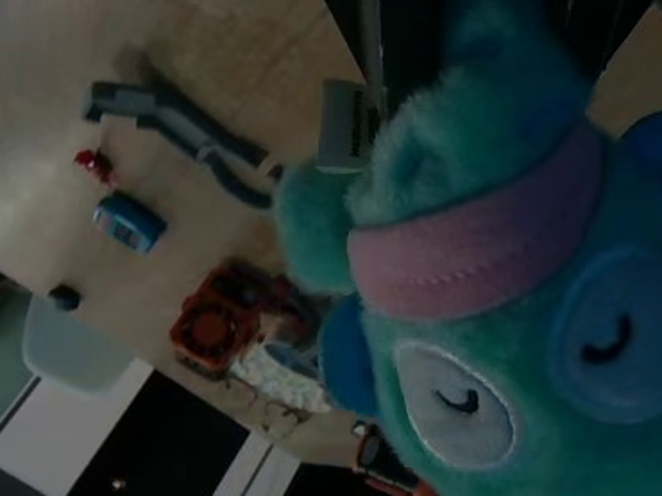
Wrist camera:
Query: Determine whether the plush toy at pixel (557,317) is located at a distance greater than 20 cm from the camera.
Result: no
Query: please estimate depth for point (144,205)
Result: 65.4 cm
Query: If I'm looking through this camera, how far away is point (442,167)?
Result: 7.1 cm
Query: how far behind point (120,24), depth-wise, is point (76,287)?
Result: 66.2 cm
Query: Compared with point (482,9), is point (99,145) farther from the camera?
Result: yes
Query: What's the distance from my viewpoint to point (619,226)?
Result: 7.2 cm
